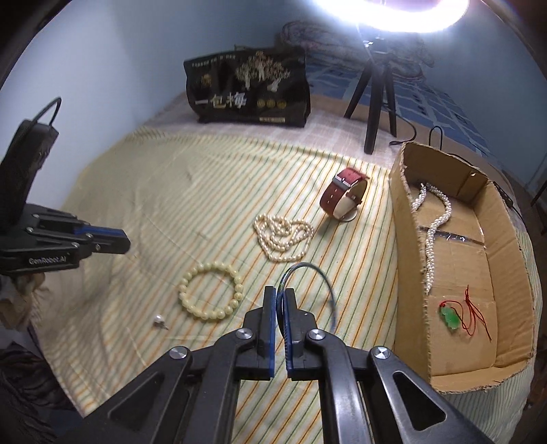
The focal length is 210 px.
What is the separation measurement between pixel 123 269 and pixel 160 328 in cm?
8.9

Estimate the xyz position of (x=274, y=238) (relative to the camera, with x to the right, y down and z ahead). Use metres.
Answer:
(-0.001, 0.001, 0.207)

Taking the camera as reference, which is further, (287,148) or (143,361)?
(287,148)

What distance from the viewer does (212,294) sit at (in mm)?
181

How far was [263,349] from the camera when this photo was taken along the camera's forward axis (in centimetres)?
7.2

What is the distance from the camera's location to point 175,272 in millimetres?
195

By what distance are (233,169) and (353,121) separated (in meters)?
0.265

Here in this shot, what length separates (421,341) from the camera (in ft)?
0.314

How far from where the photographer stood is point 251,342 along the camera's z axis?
0.242ft

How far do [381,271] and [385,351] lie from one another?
133mm

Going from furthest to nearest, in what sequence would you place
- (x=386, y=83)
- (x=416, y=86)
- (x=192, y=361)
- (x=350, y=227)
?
(x=416, y=86) > (x=386, y=83) > (x=350, y=227) > (x=192, y=361)

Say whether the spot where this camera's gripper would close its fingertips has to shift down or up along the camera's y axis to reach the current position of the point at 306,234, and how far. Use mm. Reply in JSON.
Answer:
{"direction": "up", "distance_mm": 40}

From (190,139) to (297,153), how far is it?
19.2 centimetres

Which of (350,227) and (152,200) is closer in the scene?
(350,227)

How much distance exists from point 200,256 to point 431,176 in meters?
0.305

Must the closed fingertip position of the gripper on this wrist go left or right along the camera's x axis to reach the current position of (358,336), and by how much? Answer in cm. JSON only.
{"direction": "right", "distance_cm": 6.8}

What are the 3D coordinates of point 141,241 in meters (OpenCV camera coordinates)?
(-0.162, 0.005, 0.217)

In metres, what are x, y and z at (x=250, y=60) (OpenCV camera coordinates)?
(-0.041, -0.293, 0.253)

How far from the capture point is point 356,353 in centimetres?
6.9

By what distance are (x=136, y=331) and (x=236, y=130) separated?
0.340 meters

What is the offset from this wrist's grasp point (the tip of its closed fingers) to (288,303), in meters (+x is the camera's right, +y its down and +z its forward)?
(0.006, -0.003, -0.025)

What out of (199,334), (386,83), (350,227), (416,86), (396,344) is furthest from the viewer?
(416,86)

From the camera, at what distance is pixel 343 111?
0.378 meters

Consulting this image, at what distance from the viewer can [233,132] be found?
33.5 cm

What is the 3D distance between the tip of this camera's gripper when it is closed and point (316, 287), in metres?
0.061

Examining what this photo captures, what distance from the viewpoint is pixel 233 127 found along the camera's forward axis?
34.4 cm

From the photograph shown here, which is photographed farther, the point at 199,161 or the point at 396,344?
the point at 199,161
